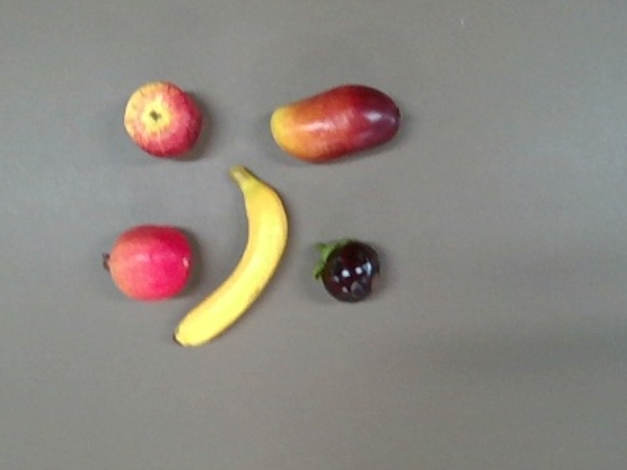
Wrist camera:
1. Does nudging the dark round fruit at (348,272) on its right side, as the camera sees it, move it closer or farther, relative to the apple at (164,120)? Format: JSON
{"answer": "closer"}
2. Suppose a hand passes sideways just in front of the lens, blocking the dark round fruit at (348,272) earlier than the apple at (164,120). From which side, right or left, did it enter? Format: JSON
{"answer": "right"}
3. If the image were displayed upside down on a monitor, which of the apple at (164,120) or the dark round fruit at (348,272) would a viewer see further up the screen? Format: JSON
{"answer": "the dark round fruit"}
